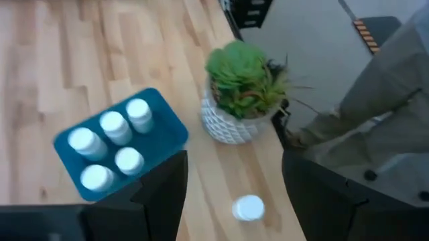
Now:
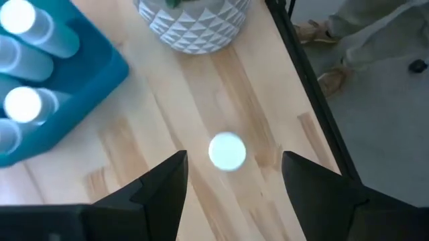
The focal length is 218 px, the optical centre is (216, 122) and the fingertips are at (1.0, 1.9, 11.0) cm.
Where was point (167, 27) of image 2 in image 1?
[216, 122]
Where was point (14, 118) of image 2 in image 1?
[119, 167]
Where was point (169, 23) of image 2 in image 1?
[219, 121]
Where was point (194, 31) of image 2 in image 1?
[229, 129]
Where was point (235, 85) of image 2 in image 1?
[251, 167]
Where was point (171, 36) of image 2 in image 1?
[215, 127]
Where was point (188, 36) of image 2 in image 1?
[224, 130]
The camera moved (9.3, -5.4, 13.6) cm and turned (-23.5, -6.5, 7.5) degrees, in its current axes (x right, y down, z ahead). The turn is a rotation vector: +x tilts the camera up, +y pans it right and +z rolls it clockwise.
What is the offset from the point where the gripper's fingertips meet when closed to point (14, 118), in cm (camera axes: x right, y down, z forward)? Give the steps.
Match in image 1: (119, 167)
Lens distortion: small
Corrected for the turn = (119, 167) rotated by (23.5, 6.5, -7.5) degrees = (149, 87)
Disparity in x = 149 - 14 = 135 px
Pixels from centre = 149 - 216 = -67 px
Depth = (focal length * move right - pixels from centre * move ahead) / disparity = (218 * 9.3 - (-67) * 13.6) / 135 = (2027.4 - (-911.2)) / 135 = 2938.6 / 135 = 21.8 cm
Right of the camera ~ -20.5 cm
Down from the camera ~ -0.5 cm
Offset = (right, down, depth) - fingertips = (-20.5, -0.5, 21.8) - (1.0, 1.9, 11.0) = (-21.5, -2.4, 10.8) cm
Would closing now pinch that exact spot? no
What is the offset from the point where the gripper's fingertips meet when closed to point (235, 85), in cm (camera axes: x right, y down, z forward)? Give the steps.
Match in image 1: (251, 167)
Lens distortion: small
Corrected for the turn = (251, 167) rotated by (23.5, 6.5, -7.5) degrees = (277, 70)
Disparity in x = 277 - 235 = 42 px
Pixels from centre = 277 - 216 = 61 px
Depth = (focal length * move right - pixels from centre * move ahead) / disparity = (218 * 9.3 - 61 * 13.6) / 42 = (2027.4 - 829.6) / 42 = 1197.8 / 42 = 28.5 cm
Right of the camera = (x - centre x) * depth / focal length = (235 - 216) * 28.5 / 218 = 2.5 cm
Down from the camera = (y - centre y) * depth / focal length = (85 - 122) * 28.5 / 218 = -4.8 cm
Offset = (right, down, depth) - fingertips = (2.5, -4.8, 28.5) - (1.0, 1.9, 11.0) = (1.5, -6.7, 17.5) cm
Would closing now pinch that exact spot? no
